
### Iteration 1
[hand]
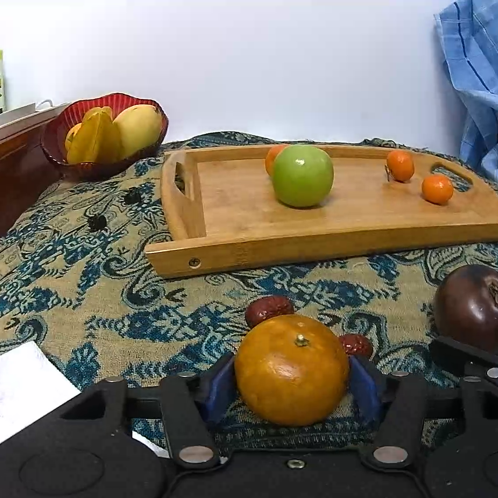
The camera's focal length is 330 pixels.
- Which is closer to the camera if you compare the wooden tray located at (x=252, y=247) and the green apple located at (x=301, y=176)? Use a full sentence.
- Between the wooden tray located at (x=252, y=247) and the green apple located at (x=301, y=176), the one more in the foreground is the wooden tray.

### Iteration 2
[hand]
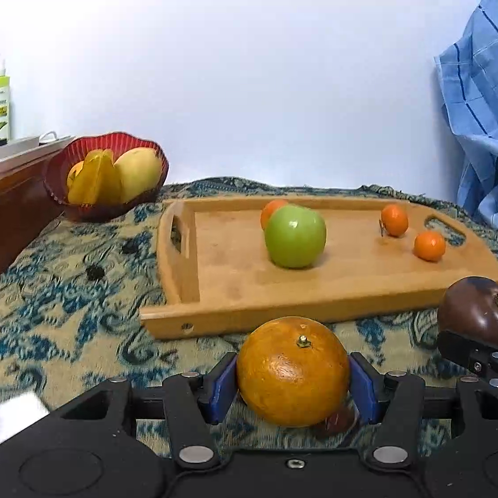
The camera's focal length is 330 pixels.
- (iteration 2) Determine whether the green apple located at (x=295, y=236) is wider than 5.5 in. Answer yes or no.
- No
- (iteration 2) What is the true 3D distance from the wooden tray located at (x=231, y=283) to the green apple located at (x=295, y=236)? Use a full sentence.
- In the real scene, the wooden tray located at (x=231, y=283) and the green apple located at (x=295, y=236) are separated by 2.8 in, point to point.
